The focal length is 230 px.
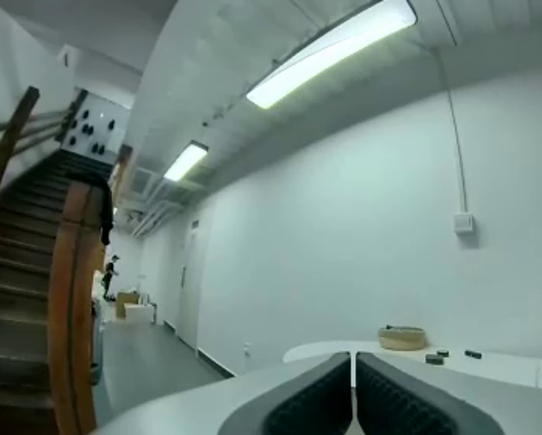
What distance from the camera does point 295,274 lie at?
1.733m

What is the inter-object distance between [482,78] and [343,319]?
1.679 m

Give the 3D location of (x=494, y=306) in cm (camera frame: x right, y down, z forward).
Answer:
(88.9, 36.7, 62.5)

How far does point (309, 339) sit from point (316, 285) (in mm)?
377

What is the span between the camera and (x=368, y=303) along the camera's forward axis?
1159 mm

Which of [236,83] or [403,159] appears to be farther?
[236,83]

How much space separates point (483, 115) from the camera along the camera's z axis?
0.852m

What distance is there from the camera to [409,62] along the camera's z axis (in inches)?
54.09

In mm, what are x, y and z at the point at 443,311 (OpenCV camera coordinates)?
(753, 430, 809)

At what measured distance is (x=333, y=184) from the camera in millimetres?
1655

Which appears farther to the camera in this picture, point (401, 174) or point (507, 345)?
point (401, 174)

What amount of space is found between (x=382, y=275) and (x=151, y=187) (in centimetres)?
446.4

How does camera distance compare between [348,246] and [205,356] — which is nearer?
[348,246]

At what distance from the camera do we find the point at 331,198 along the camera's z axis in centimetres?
163.3

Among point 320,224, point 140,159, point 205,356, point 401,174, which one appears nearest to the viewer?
point 401,174

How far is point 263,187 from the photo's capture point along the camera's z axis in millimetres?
2510

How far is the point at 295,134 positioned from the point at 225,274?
5.516ft

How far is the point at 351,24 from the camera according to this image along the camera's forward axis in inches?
38.79

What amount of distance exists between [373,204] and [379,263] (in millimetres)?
368

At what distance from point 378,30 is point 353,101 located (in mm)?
792

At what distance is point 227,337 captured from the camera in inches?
94.53

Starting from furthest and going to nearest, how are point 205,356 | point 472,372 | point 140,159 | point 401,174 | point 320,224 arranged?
point 140,159, point 205,356, point 320,224, point 401,174, point 472,372

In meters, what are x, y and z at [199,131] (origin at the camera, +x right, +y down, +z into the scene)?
(-0.905, -1.048, 2.967)
